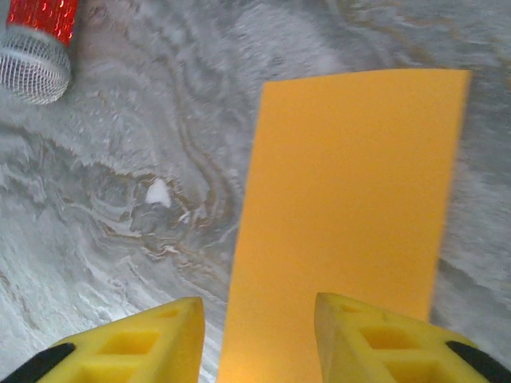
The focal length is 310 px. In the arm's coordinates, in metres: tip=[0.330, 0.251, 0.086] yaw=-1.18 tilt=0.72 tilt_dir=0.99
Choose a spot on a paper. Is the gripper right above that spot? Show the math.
Paper: at (351, 207)
Going straight down, the gripper lands at: (321, 278)
Error right in the picture ≈ 0.017 m
Error up in the picture ≈ 0.034 m
Picture right, in the arm's axes = (cos(yaw), sin(yaw)) = (cos(-1.18), sin(-1.18)) = (0.381, -0.925)
Picture up, in the arm's axes = (-sin(yaw), cos(yaw)) = (0.925, 0.381)
Move = error right × picture right + error up × picture up = 0.017 × (0.381, -0.925) + 0.034 × (0.925, 0.381) = (0.038, -0.003) m
Goal = tip + move = (0.330, 0.251) + (0.038, -0.003) = (0.368, 0.248) m
Length of the move = √(0.038² + (-0.003)²) = 0.038 m
Lined up (within 0.02 m)? 0.038 ≥ 0.02, so no
